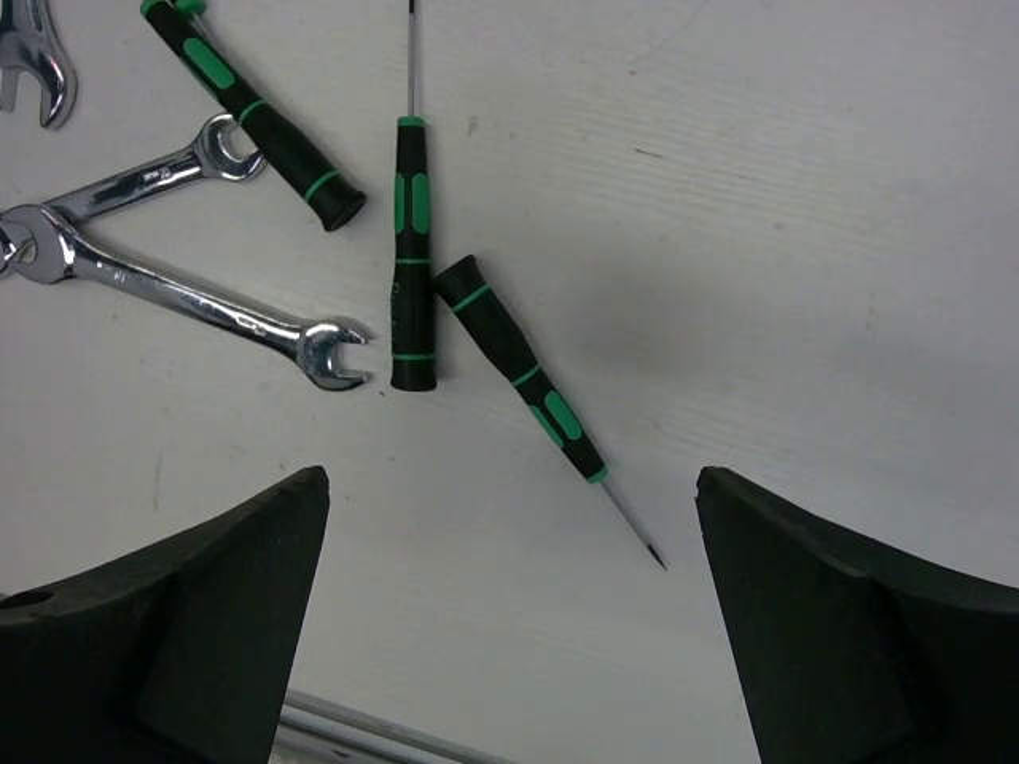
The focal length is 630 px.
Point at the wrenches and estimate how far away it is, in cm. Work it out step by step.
Position in the image: (190, 284)
Opposite edges: (35, 242), (336, 355)
Size in the image = sqrt((336 - 35)**2 + (355 - 242)**2) = 322 px
Actual size ~ 13.3 cm
Depth = focal length * actual size / size in the image = 630 * 13.3 / 322 = 26.0 cm
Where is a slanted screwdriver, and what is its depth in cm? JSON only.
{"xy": [518, 368], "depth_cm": 22.9}
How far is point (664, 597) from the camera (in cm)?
25.6
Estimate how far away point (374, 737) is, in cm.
29.7
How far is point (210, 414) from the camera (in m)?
0.265
